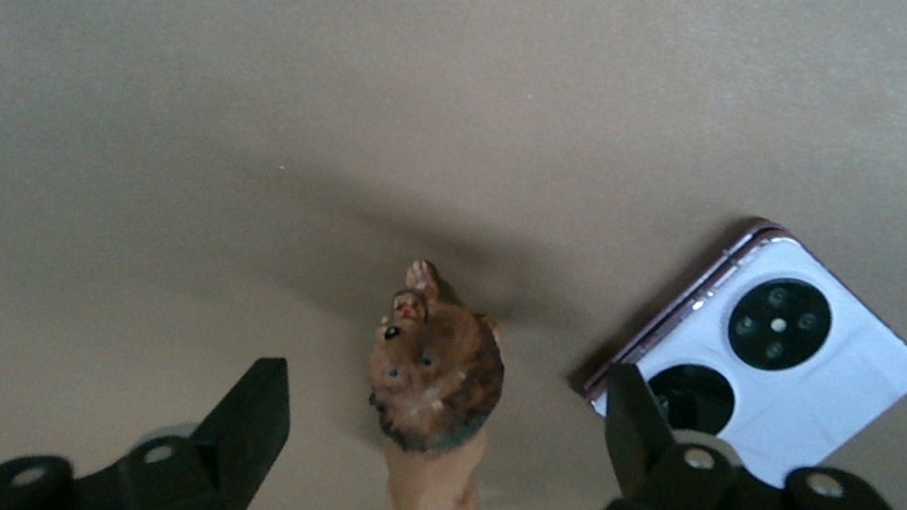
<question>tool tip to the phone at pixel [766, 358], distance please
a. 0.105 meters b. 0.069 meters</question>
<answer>a.</answer>
